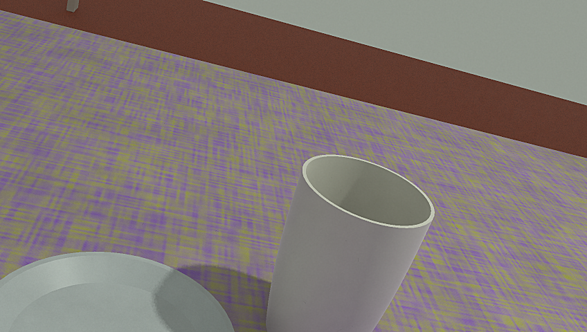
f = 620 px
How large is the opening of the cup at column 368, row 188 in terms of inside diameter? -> approximately 9.4cm
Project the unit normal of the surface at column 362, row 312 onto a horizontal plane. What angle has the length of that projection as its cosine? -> approximately 4 degrees
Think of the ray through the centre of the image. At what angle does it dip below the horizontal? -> approximately 24 degrees
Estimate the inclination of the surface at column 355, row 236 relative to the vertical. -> approximately 0 degrees
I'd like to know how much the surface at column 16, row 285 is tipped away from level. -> approximately 36 degrees
